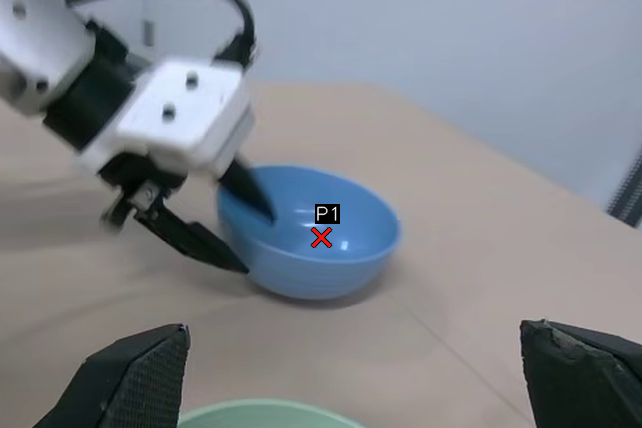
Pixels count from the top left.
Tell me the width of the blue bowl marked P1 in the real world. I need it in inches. 4.5 inches
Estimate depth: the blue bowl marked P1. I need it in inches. 15.8 inches
